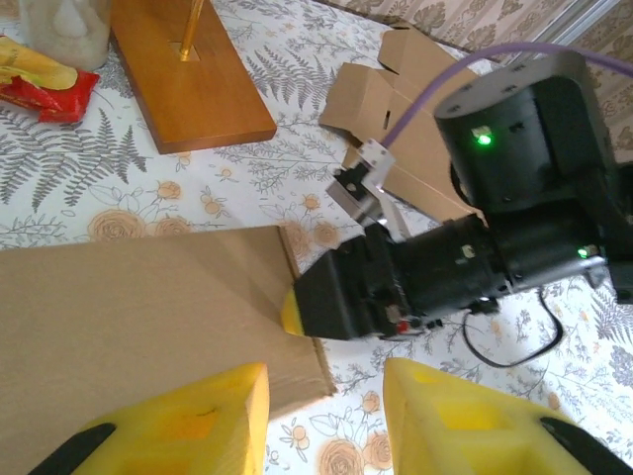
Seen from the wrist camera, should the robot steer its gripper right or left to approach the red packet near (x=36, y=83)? left
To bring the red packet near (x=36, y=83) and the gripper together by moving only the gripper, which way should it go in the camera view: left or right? left
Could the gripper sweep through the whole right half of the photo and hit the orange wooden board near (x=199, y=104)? no
